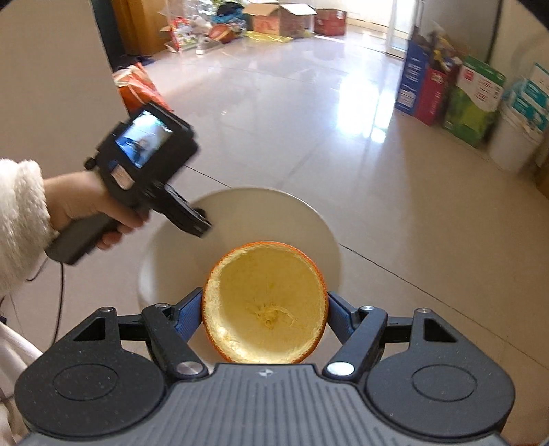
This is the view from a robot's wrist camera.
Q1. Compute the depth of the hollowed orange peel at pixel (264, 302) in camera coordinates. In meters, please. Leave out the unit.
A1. 0.129

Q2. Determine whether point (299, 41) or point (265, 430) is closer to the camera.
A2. point (265, 430)

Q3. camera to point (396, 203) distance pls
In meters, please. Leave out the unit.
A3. 0.628

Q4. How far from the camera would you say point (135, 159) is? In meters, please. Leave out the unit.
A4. 0.169

